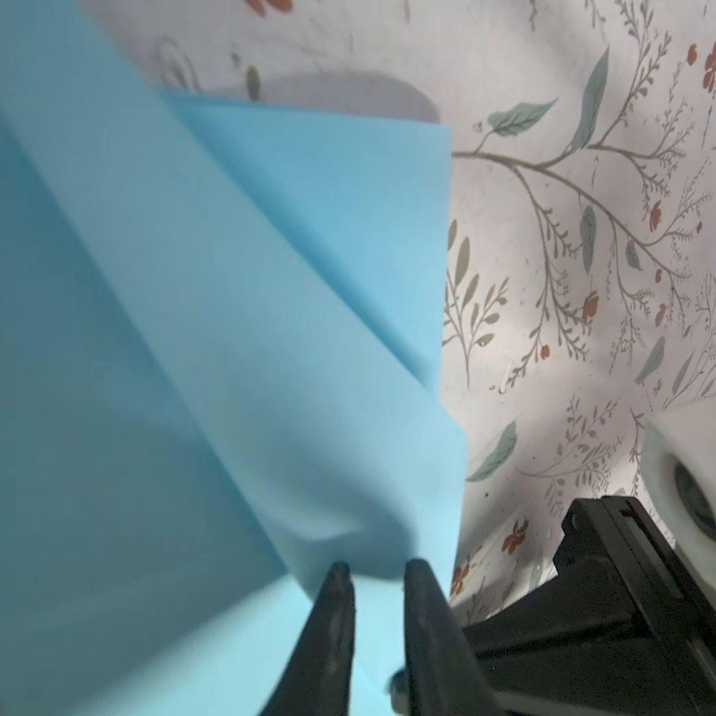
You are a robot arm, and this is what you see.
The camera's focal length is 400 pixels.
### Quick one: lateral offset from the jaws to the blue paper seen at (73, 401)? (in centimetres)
About 4.7 cm left, I think.

